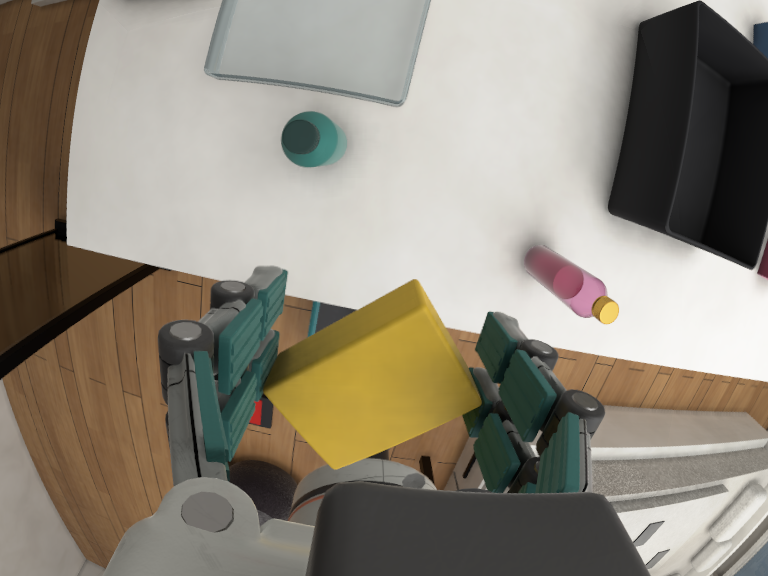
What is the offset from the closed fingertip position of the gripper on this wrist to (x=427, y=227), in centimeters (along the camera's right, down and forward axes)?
(5.6, -10.2, 31.5)

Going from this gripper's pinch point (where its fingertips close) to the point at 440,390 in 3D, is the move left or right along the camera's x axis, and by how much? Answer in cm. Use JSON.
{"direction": "right", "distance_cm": 2.3}

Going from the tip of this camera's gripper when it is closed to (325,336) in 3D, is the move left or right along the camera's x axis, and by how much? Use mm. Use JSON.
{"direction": "left", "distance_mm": 21}

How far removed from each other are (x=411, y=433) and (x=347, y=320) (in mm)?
52

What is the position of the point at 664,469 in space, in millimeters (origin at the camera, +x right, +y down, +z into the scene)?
(1453, 940, 1432)

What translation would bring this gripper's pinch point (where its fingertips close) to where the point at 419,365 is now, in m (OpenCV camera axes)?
(0.015, 0.000, -0.016)

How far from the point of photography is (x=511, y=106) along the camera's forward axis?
0.412m

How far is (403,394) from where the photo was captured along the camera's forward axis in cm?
13.6

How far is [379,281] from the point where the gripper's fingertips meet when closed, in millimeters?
339

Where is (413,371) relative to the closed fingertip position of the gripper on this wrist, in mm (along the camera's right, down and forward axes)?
(13, 2, -15)

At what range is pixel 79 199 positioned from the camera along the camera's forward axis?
430 millimetres

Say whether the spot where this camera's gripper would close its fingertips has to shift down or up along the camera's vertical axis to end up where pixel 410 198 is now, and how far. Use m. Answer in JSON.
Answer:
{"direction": "up", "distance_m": 0.136}

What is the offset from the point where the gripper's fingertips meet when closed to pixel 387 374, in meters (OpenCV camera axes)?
(0.003, 0.003, -0.015)

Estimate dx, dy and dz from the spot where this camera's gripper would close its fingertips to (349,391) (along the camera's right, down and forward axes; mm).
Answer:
(-10, 10, -13)

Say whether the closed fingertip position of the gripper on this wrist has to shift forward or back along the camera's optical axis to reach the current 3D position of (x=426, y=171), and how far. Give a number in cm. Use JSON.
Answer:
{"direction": "forward", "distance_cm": 29.2}

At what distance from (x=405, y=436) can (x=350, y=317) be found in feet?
0.173

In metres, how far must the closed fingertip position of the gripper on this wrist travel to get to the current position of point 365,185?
0.333

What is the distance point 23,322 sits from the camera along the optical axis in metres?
0.720

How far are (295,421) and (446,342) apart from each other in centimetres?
6.6

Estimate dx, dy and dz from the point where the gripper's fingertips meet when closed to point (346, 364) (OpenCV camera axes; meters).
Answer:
(-0.011, -0.001, -0.016)
